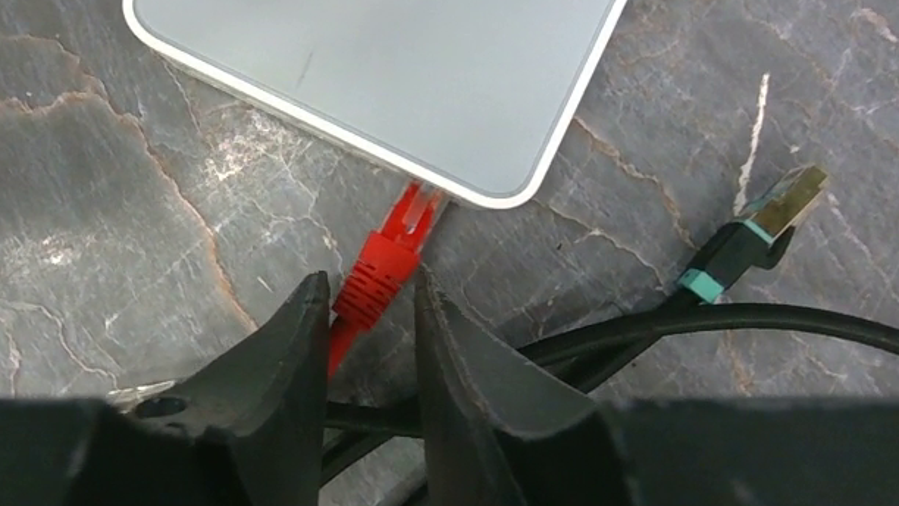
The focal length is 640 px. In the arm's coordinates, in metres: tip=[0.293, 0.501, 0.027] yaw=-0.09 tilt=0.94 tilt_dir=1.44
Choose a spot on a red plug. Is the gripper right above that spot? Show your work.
Red plug: pixel (388, 262)
Where the gripper would land: (372, 283)
Gap right in the picture: about 0.005 m
Gap up in the picture: about 0.005 m
Picture right, in the arm's axes = (cos(yaw), sin(yaw)) = (cos(-0.09), sin(-0.09)) = (0.996, -0.090)
Picture up, in the arm's axes = (-sin(yaw), cos(yaw)) = (0.090, 0.996)
Move = gap right * picture right + gap up * picture up = 0.005 * (0.996, -0.090) + 0.005 * (0.090, 0.996) = (0.005, 0.005) m
Target = tip + move = (0.293, 0.501) + (0.005, 0.005) = (0.298, 0.506) m
Length of the move = sqrt(0.005^2 + 0.005^2) = 0.007 m
Lined up (within 0.02 m)? 0.007 < 0.02, so yes
